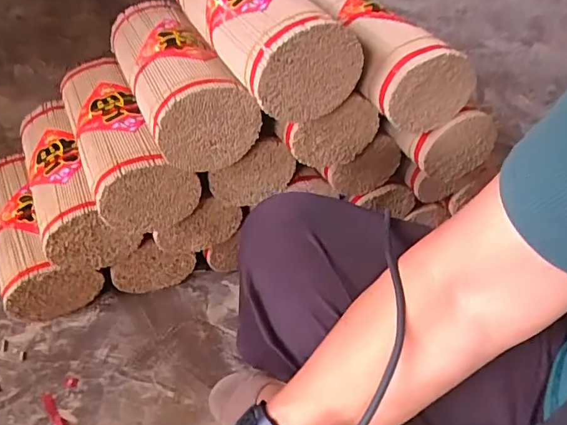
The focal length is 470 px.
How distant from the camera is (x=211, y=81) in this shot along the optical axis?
0.578m

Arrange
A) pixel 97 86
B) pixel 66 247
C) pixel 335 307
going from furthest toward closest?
pixel 97 86, pixel 66 247, pixel 335 307

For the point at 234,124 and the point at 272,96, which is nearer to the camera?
the point at 272,96

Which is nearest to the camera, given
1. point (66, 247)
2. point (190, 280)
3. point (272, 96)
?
point (272, 96)

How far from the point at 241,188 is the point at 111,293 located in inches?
12.34

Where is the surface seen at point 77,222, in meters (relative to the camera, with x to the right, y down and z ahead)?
(-0.301, 0.014, 0.679)

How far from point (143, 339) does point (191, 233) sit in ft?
0.629

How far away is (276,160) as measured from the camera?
73.6cm

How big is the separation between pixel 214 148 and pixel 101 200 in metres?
0.163

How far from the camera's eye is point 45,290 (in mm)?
732

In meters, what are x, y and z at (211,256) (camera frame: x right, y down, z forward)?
(-0.133, 0.080, 0.861)

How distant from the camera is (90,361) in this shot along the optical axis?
0.737 m

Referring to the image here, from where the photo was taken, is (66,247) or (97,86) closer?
(66,247)

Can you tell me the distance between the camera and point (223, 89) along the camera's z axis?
0.582 metres

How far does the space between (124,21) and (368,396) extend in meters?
0.680

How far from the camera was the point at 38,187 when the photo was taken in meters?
0.751

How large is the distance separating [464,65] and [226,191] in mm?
380

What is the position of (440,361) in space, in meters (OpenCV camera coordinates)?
(0.095, 0.091, 0.292)

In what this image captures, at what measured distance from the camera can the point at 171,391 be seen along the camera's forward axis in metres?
0.718

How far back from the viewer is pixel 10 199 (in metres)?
0.827

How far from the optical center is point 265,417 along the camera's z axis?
31.3 centimetres

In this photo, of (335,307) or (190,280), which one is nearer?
(335,307)

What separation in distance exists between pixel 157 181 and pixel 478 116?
48.2cm
